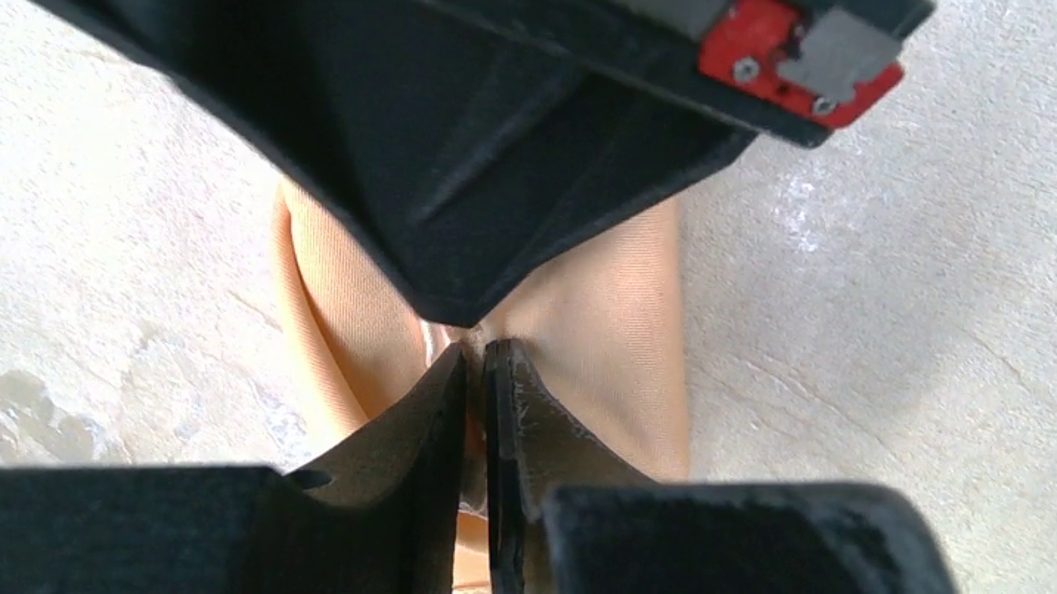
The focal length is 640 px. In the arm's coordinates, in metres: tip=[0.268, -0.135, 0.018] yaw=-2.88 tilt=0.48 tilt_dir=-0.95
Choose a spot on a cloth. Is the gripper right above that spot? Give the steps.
Cloth: at (591, 309)
Where the gripper would land: (494, 335)
Gap right in the image: about 0.023 m
Gap up in the image: about 0.012 m
Image right, in the arm's axes = (cos(yaw), sin(yaw)) = (cos(-2.88), sin(-2.88)) = (-0.966, -0.259)
Image up, in the arm's axes = (-sin(yaw), cos(yaw)) = (0.259, -0.966)
Move = gap right * image right + gap up * image up = 0.023 * (-0.966, -0.259) + 0.012 * (0.259, -0.966) = (-0.019, -0.018) m
Target = tip + move = (0.268, -0.135) + (-0.019, -0.018) = (0.249, -0.153) m
Length of the move = sqrt((-0.019)^2 + (-0.018)^2) = 0.026 m
Lined up (within 0.02 m)? 0.026 >= 0.02, so no
